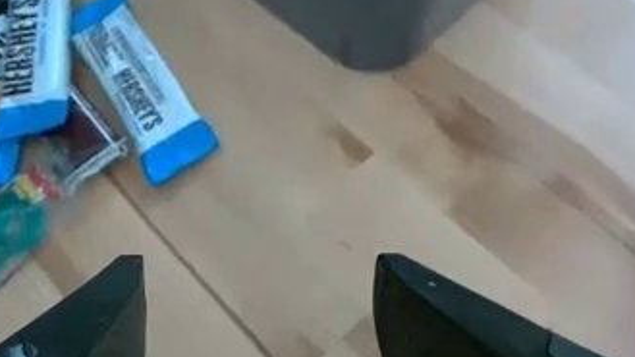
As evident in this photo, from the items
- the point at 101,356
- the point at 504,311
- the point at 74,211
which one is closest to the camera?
the point at 101,356

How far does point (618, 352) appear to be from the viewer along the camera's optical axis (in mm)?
231

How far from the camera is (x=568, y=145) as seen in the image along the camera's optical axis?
0.264 meters

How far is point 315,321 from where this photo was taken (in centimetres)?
23.1

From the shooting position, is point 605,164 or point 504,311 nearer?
point 504,311

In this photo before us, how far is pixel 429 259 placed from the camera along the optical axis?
242 mm

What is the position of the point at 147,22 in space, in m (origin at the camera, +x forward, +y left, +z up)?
(0.287, 0.080, 0.073)

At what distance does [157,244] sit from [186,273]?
0.017 metres

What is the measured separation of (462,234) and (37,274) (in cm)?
16.4

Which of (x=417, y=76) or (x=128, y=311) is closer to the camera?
(x=128, y=311)

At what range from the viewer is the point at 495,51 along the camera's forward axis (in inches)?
11.10

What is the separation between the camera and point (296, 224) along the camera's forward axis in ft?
0.808

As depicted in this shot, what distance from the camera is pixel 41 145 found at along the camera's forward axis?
0.250 meters

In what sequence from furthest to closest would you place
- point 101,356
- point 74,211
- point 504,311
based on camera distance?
point 74,211, point 504,311, point 101,356

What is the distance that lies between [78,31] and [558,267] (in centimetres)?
21.8

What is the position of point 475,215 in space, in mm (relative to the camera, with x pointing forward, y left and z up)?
(250, -58, -14)

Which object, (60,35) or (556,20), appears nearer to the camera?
(60,35)

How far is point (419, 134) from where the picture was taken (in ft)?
0.868

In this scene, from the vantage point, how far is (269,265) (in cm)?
23.9

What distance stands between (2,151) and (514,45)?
0.222 metres

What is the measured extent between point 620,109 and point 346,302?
13.6 centimetres

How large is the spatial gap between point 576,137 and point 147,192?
17.1 centimetres

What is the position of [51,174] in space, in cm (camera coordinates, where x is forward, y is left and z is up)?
(24.2, 10.8, 0.2)
